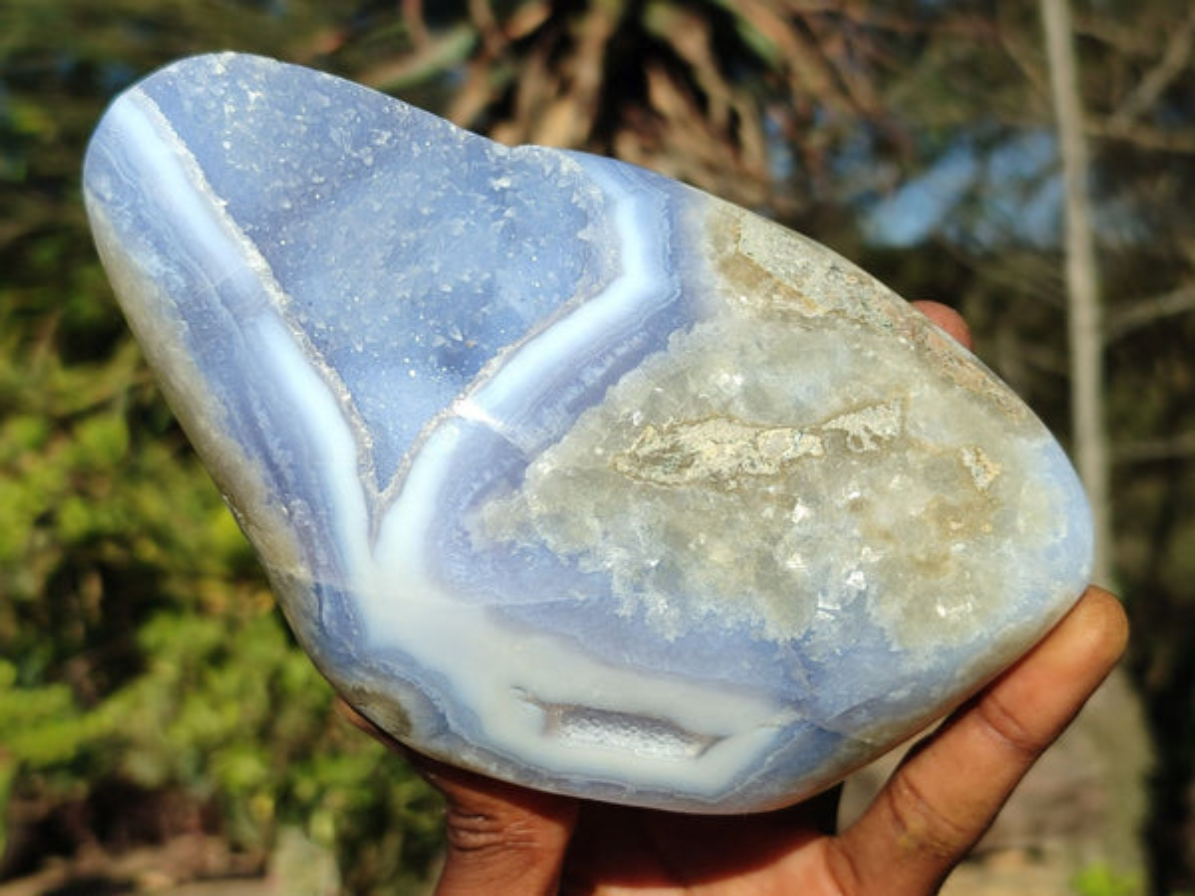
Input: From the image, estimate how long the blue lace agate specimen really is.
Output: 155 mm.
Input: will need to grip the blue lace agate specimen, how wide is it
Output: 93 mm.
